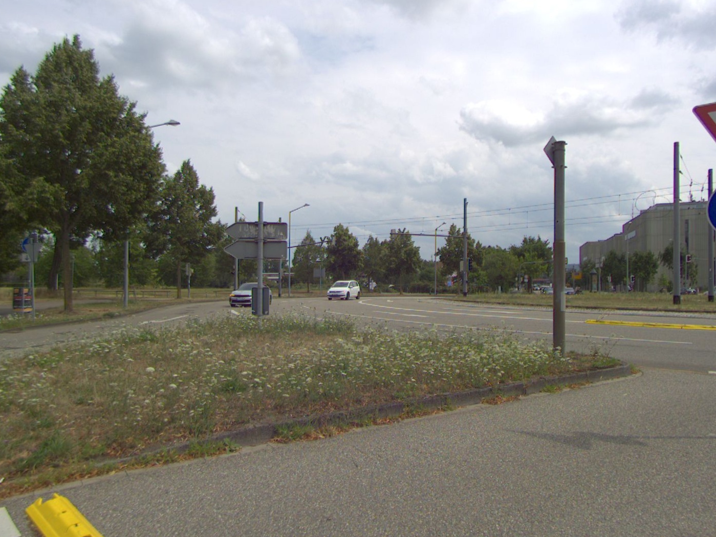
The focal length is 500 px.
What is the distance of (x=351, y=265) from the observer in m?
69.9

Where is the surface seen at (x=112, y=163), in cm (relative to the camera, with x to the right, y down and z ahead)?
(-1010, -414, 2022)

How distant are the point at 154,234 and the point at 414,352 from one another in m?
35.7

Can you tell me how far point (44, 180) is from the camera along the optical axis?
21.0 m

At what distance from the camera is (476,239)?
77.8m

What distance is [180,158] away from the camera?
1658 inches

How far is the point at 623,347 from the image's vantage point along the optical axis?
36.4 feet

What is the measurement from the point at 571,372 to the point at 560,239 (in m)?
2.55

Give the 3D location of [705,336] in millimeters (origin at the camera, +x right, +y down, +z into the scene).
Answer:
(8461, 1604, 12761)

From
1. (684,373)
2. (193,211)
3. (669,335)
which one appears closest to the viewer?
(684,373)

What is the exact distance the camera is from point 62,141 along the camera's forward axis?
64.8 ft

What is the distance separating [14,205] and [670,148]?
67.2 feet

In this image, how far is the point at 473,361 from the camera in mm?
6679

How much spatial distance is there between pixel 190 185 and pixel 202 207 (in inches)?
80.5

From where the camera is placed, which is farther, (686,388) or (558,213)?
(558,213)

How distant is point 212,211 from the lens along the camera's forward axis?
4323 cm

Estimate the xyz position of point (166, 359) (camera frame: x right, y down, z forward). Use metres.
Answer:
(-3.10, 1.41, 7.99)

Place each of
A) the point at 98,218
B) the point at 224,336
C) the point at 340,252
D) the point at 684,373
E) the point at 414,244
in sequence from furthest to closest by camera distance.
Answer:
the point at 414,244, the point at 340,252, the point at 98,218, the point at 224,336, the point at 684,373

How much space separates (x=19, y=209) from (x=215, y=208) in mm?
25607

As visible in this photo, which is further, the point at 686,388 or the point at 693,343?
the point at 693,343

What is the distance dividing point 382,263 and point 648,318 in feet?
183

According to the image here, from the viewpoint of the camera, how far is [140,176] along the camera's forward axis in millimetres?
23262

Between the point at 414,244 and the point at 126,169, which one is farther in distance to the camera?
the point at 414,244
